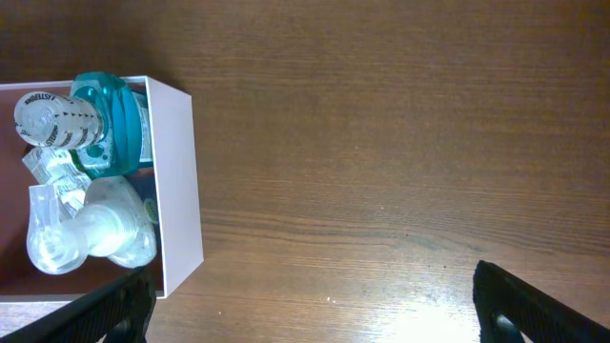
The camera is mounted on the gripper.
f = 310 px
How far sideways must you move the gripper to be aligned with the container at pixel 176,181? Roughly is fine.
left: 12 cm
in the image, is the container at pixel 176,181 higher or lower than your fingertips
higher
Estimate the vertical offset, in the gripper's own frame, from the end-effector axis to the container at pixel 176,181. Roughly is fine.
down: 6 cm
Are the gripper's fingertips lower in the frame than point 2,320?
no
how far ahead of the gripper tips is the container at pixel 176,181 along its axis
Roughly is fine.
19 cm
